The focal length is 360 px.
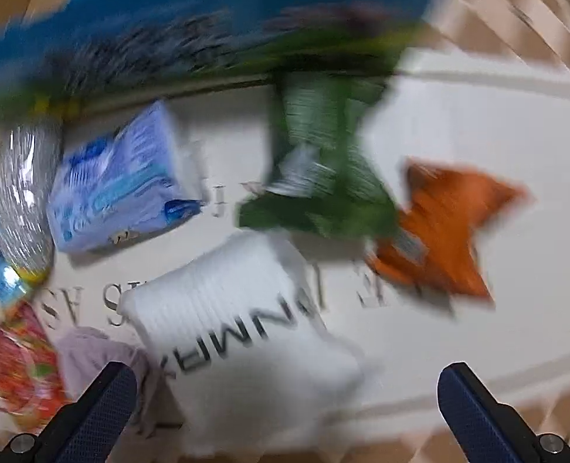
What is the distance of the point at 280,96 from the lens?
20.5cm

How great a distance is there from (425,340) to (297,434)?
4.02 inches

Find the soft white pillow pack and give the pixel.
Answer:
(254, 333)

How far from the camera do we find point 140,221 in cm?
20.6

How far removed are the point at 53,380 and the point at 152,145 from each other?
0.573 feet

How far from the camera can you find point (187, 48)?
0.180 m

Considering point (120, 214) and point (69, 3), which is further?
point (120, 214)

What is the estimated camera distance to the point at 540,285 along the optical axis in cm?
21.0

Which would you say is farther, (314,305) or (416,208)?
(314,305)

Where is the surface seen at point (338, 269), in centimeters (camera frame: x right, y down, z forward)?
(3.2, 2.3, 21.5)

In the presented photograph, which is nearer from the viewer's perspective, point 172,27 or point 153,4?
point 153,4

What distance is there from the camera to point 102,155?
7.70 inches

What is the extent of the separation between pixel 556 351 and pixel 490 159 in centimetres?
15.4

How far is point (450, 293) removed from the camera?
0.695 ft

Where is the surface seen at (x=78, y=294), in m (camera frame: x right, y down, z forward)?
(-0.141, 0.040, 0.216)

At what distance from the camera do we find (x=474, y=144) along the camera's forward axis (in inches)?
8.65

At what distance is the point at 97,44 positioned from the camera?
0.515ft

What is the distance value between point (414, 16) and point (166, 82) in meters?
0.156
